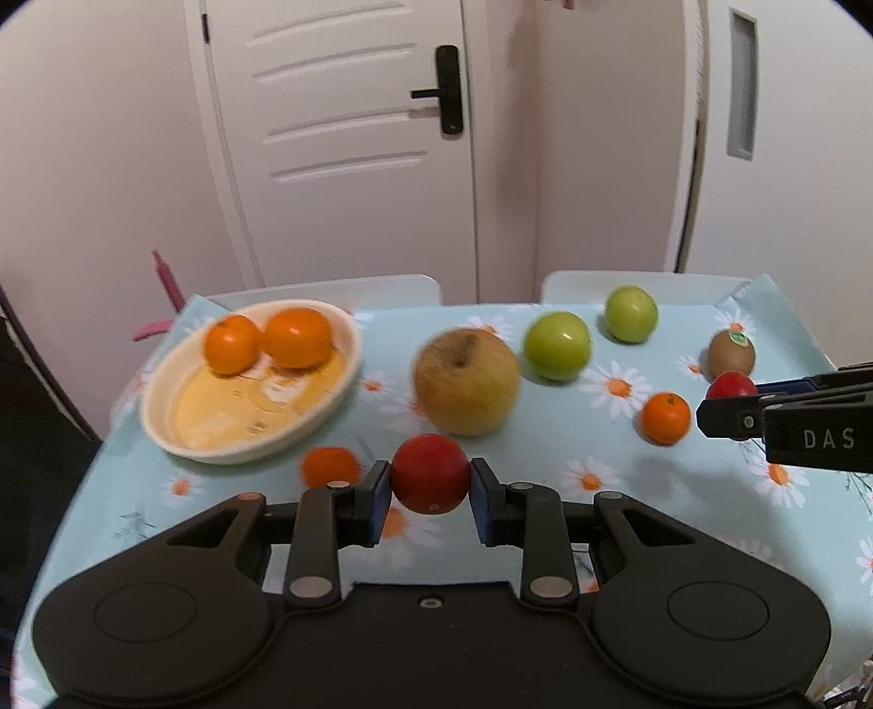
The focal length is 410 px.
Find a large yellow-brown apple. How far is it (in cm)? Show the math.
Location: (465, 375)
Opposite edges: (466, 328), (466, 436)
Size in pixels = 436 - 328 = 108 px
True size ≈ 7.1 cm
Depth = focal length * true size / size in pixels = 410 * 7.1 / 108 = 27.0 cm
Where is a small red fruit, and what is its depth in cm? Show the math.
Location: (429, 468)
Opposite edges: (430, 434), (430, 514)
Size in pixels = 514 - 434 = 80 px
True size ≈ 2.9 cm
Depth = focal length * true size / size in pixels = 410 * 2.9 / 80 = 14.9 cm
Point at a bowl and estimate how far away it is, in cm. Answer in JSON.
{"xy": [183, 362], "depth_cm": 34.3}
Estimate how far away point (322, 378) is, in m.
0.334
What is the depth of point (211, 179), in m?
1.067
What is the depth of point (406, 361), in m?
0.353
